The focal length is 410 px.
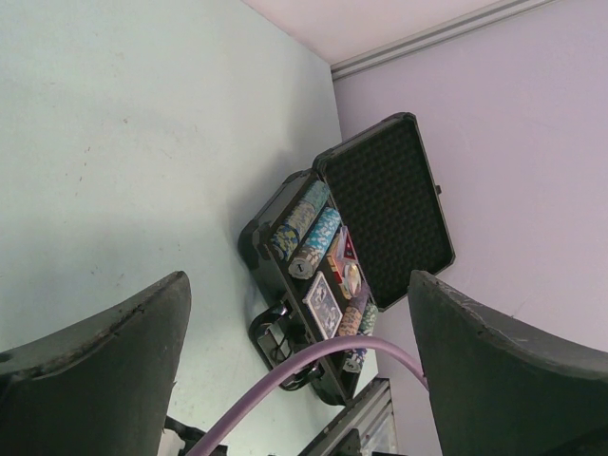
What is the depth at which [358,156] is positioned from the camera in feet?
2.29

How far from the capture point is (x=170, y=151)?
1.527ft

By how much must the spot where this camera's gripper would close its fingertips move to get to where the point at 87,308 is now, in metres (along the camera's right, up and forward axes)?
(-0.186, -0.051, 0.202)

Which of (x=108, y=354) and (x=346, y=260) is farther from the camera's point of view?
(x=346, y=260)

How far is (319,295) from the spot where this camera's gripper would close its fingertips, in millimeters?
456

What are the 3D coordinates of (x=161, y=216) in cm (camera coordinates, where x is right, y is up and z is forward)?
(-15.4, 1.3, 43.8)

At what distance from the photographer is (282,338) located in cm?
56.1

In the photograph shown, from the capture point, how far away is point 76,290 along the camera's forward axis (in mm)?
346

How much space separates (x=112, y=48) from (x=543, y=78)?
2.477ft

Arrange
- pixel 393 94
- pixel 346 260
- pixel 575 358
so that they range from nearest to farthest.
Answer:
pixel 575 358, pixel 346 260, pixel 393 94

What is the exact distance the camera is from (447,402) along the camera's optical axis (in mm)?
107

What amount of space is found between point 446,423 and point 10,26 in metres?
0.42

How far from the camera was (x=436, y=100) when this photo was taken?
0.87 m

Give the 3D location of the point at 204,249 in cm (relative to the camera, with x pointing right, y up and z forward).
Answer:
(-11.9, -2.6, 48.9)

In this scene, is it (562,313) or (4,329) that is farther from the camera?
(562,313)

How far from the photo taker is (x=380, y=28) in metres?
0.81

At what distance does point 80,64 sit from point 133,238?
0.17 metres

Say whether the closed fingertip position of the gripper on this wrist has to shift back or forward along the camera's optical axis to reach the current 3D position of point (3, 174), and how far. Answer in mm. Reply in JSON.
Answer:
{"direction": "forward", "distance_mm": 160}

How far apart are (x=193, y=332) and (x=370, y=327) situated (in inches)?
14.42

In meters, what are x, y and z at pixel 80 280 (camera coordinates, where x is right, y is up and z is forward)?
(-0.193, -0.046, 0.350)

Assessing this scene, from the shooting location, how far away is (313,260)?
58.1cm

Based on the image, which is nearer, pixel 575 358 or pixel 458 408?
pixel 575 358

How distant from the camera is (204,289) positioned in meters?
0.48

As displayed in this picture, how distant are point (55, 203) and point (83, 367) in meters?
0.32

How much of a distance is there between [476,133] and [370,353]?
0.51m

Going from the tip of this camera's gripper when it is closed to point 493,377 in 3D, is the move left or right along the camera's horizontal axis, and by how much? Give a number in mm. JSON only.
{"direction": "right", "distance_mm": 40}

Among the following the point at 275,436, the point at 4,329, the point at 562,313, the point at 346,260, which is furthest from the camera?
the point at 562,313
